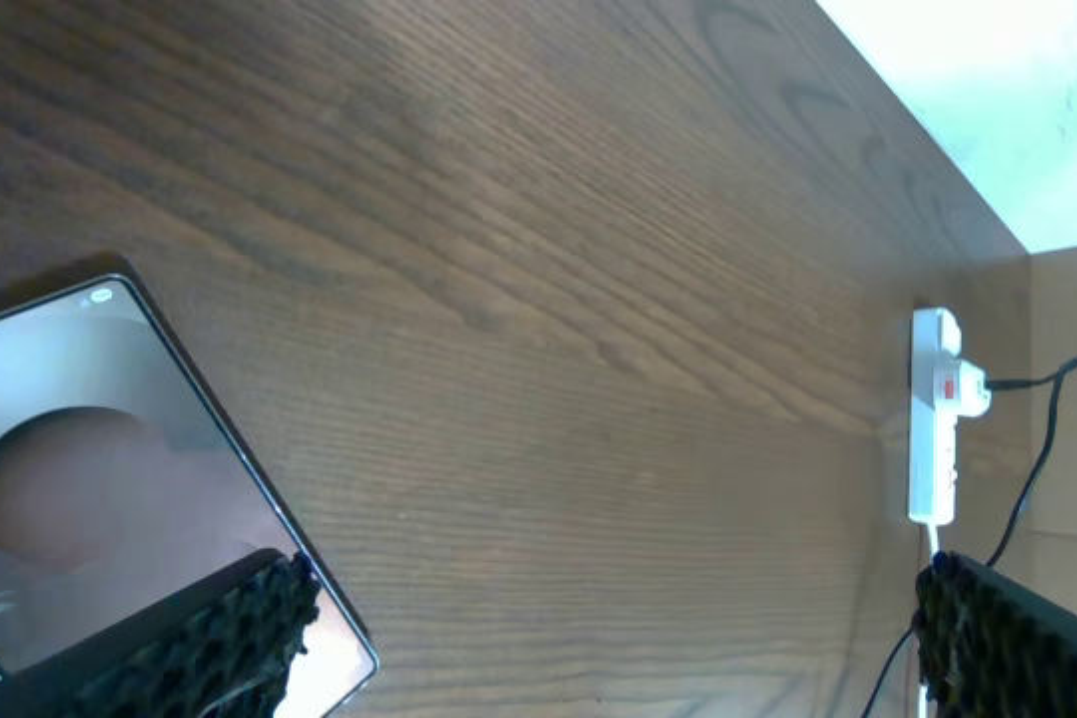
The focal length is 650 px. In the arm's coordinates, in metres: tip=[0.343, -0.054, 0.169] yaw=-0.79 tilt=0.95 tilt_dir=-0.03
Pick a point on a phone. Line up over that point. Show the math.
Phone: pixel (124, 497)
Spot straight below the gripper: (251, 506)
Error right in the image ≈ -0.035 m
Error up in the image ≈ 0.003 m
Image right, in the arm's axes = (cos(yaw), sin(yaw)) = (cos(-0.79), sin(-0.79)) = (0.704, -0.710)
Image up, in the arm's axes = (-sin(yaw), cos(yaw)) = (0.710, 0.704)
Move = error right × image right + error up × image up = -0.035 × (0.704, -0.710) + 0.003 × (0.710, 0.704) = (-0.023, 0.027) m
New position = tip + move = (0.343, -0.054) + (-0.023, 0.027) = (0.320, -0.027) m
Length of the move = √((-0.023)² + 0.027²) = 0.035 m
Lined up before moving (within 0.02 m)? 0.035 ≥ 0.02, so no
